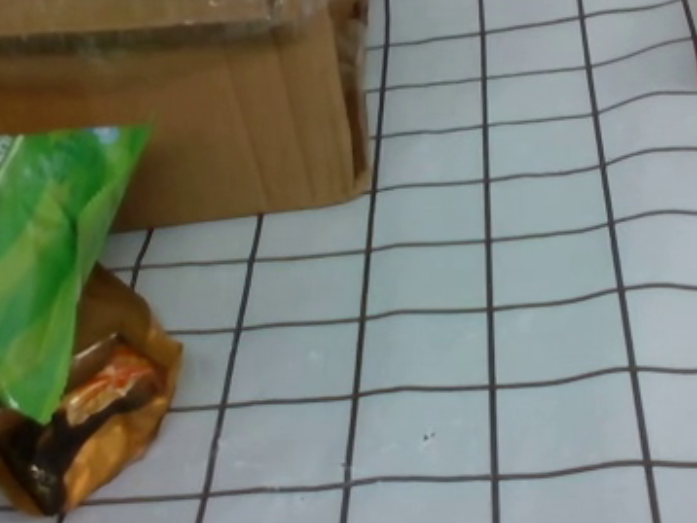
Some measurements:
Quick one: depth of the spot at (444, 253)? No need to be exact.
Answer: Somewhere near 0.47 meters.
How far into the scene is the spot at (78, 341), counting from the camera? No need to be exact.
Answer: The spot at (78, 341) sits about 0.40 meters away.
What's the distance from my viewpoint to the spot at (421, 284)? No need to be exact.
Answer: About 0.45 meters from the camera.
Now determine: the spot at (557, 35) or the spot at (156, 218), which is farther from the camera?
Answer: It's the spot at (557, 35).
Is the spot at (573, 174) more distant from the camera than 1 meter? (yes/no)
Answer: no
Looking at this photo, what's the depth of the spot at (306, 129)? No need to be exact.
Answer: It's 0.47 meters away.
